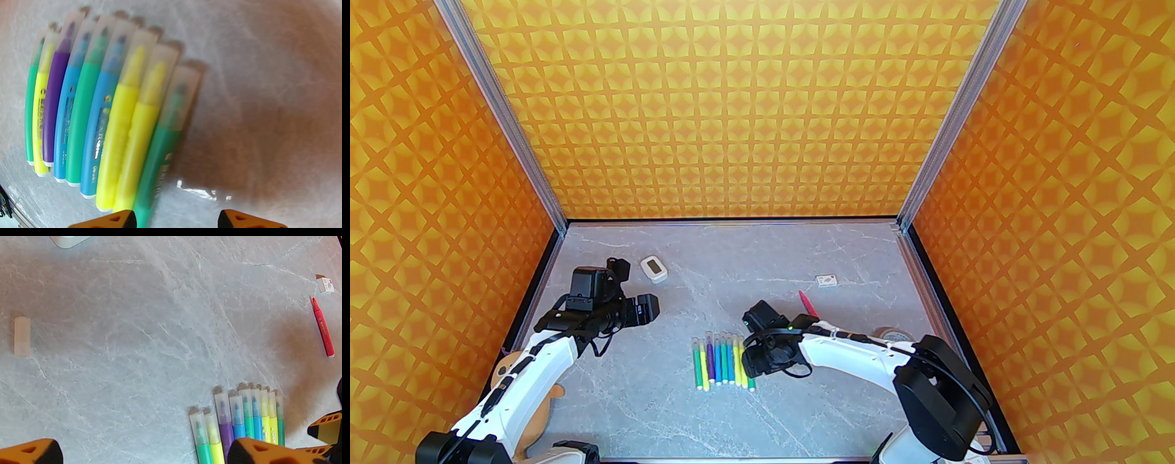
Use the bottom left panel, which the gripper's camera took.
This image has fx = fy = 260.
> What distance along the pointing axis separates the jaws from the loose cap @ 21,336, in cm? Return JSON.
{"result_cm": 13.4}
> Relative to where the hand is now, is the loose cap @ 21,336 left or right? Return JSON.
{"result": "left"}
